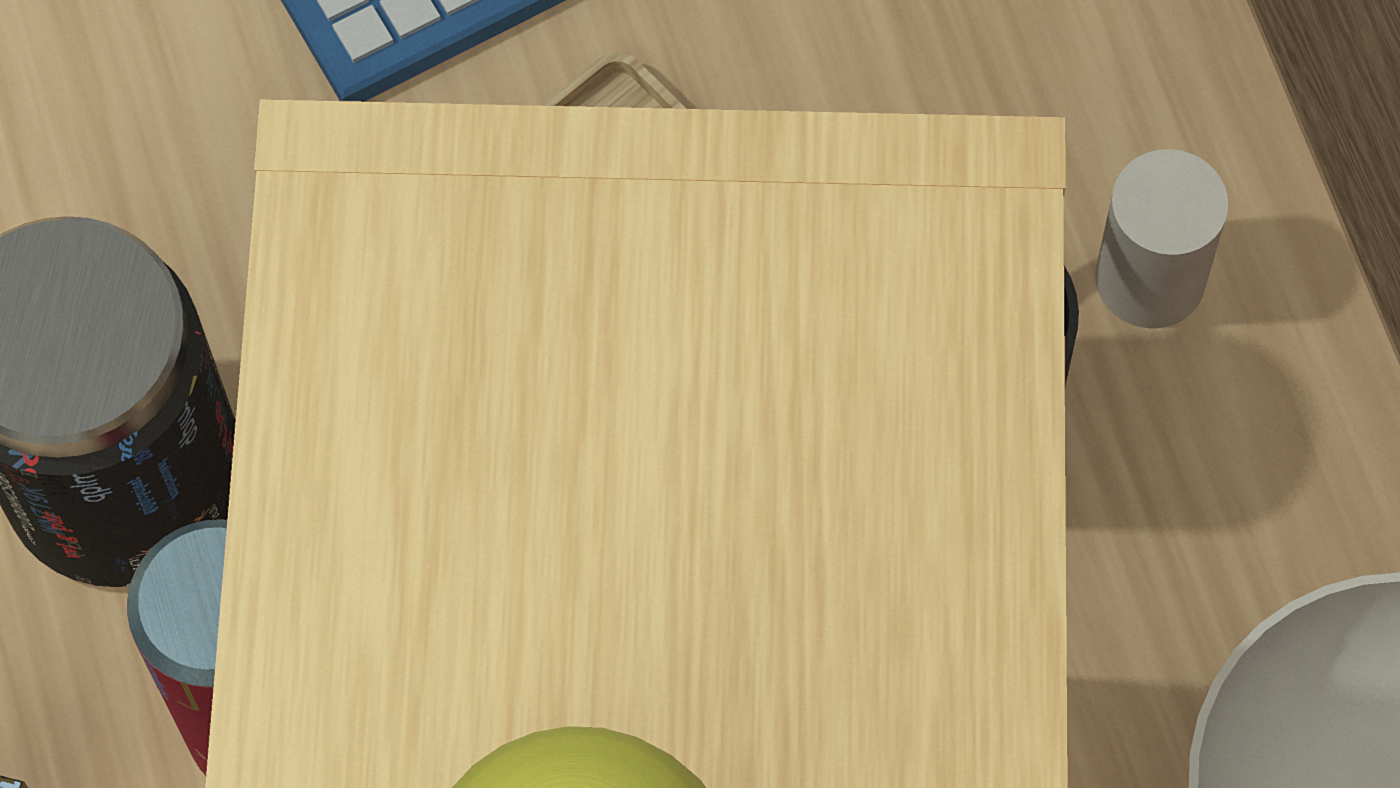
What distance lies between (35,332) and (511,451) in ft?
1.19

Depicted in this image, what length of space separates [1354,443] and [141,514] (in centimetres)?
41.3

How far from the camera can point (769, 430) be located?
0.81m

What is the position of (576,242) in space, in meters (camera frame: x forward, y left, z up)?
(0.830, 0.028, 0.034)

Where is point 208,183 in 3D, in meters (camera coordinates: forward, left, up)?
(1.300, 0.174, 0.075)

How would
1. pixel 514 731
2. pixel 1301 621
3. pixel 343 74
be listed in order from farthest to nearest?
pixel 343 74, pixel 1301 621, pixel 514 731

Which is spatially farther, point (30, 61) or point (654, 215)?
point (30, 61)

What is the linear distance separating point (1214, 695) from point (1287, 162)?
221 millimetres

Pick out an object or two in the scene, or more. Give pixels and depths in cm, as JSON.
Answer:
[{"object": "cylinder", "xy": [1160, 238], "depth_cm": 121.9}]

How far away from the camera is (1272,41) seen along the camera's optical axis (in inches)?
85.03

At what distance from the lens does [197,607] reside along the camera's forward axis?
1100 millimetres

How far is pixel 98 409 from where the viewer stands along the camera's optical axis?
1.12 metres

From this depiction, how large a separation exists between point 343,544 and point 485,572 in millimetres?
32

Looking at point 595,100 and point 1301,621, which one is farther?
point 595,100

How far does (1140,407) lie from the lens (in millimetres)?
1265

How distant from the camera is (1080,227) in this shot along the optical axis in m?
1.29

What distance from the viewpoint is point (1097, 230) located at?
1.29 meters

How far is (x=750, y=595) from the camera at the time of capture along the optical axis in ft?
2.62
